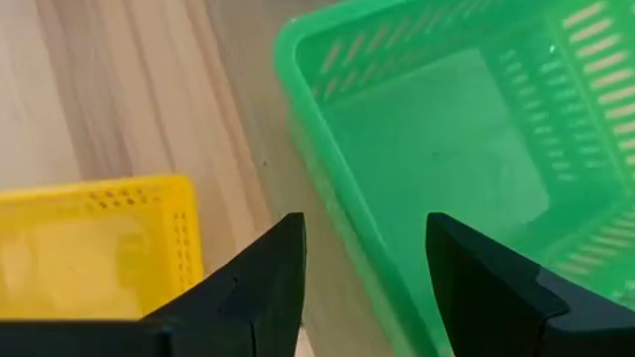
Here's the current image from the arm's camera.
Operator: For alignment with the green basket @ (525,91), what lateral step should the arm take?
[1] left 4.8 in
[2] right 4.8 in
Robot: [2]
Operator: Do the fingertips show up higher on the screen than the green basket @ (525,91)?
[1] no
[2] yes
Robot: [1]
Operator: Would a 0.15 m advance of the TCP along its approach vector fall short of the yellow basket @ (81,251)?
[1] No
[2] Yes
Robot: [1]
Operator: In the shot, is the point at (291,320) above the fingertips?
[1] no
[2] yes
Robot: [1]
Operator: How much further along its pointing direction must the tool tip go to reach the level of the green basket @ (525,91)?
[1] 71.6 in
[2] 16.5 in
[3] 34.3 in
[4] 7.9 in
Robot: [4]
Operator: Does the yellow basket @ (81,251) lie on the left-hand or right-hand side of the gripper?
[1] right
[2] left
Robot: [2]
